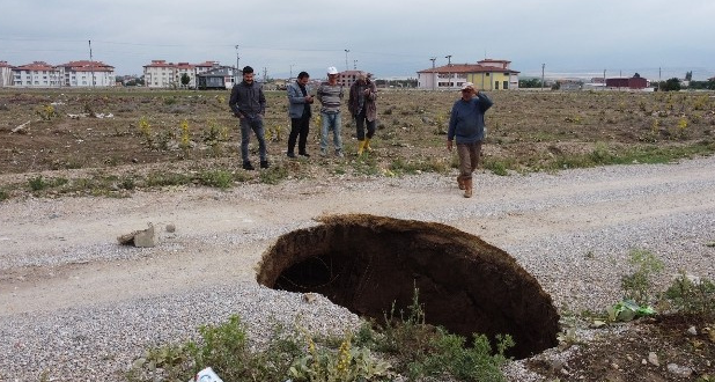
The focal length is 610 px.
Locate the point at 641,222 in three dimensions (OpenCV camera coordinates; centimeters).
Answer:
(406, 45, 868)

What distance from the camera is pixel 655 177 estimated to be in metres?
12.1

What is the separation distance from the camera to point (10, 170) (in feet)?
39.9

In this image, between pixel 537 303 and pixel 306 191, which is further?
pixel 306 191

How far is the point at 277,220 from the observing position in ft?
27.8

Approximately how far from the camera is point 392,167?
12.1 meters

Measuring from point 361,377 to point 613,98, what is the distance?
1742 inches

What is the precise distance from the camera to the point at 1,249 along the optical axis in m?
7.12

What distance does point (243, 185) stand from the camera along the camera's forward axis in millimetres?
10386

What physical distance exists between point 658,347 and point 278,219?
202 inches

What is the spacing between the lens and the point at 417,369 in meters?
4.45

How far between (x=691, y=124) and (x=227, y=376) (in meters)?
21.8

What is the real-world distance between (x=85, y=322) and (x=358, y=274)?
4.12 metres

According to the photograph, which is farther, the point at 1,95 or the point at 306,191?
the point at 1,95

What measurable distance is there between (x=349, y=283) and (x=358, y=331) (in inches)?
134

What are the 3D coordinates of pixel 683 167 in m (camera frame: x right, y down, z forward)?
(7.12, -0.52, 13.25)

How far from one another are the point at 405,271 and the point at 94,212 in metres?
4.46

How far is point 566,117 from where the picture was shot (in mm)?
25949

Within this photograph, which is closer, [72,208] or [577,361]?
[577,361]

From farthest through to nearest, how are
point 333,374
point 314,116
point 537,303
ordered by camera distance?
1. point 314,116
2. point 537,303
3. point 333,374

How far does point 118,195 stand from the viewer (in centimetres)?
951

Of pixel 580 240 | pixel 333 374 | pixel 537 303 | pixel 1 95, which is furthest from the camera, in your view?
pixel 1 95

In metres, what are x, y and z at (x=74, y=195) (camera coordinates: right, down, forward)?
(-4.34, 0.06, 9.47)
